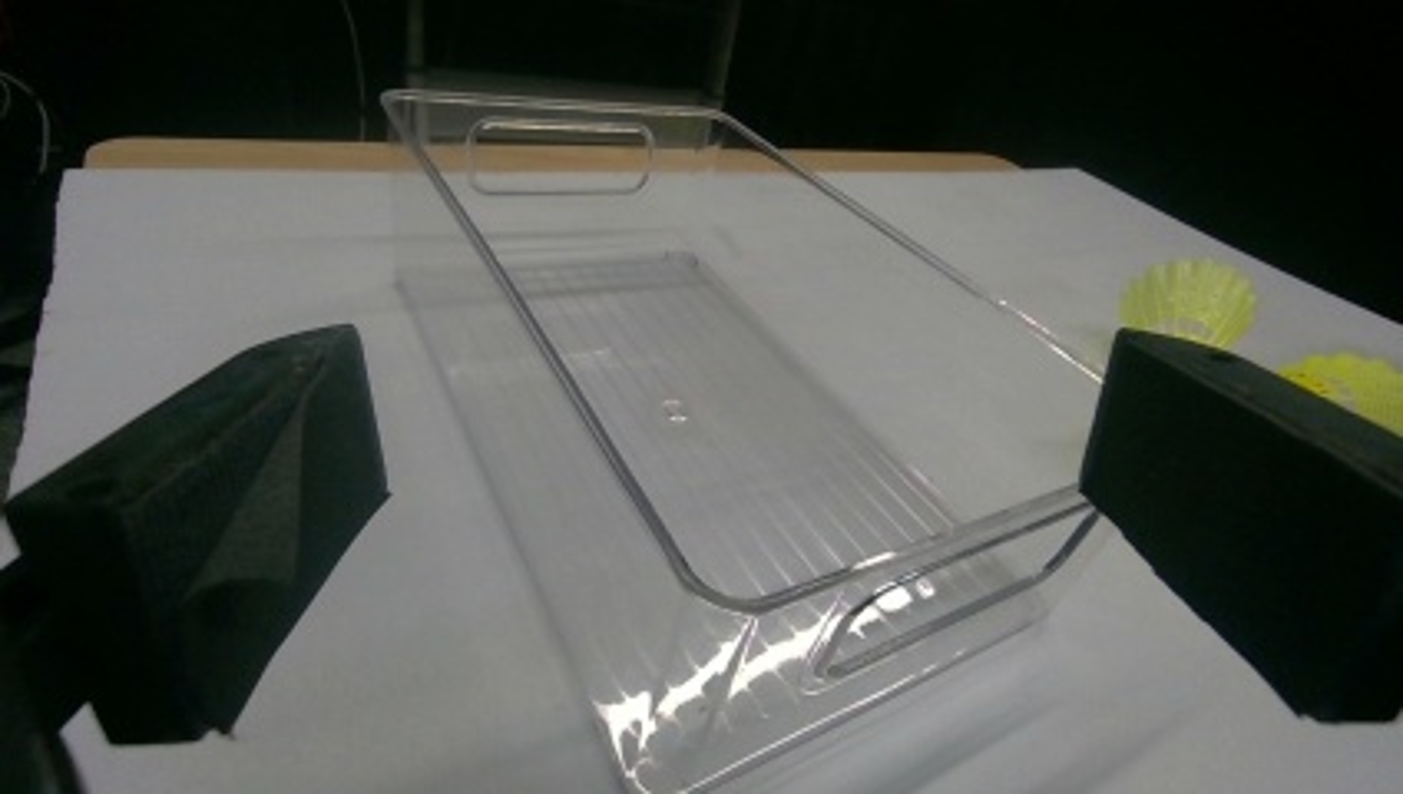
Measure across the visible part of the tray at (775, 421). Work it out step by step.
Physical span: about 17.2 cm
Edge pixels: (485, 469), (947, 263)
Apparent span = sqrt((947 - 485)^2 + (469 - 263)^2) = 506 px
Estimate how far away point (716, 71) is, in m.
1.581
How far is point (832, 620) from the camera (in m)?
0.137
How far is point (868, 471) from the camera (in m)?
0.275
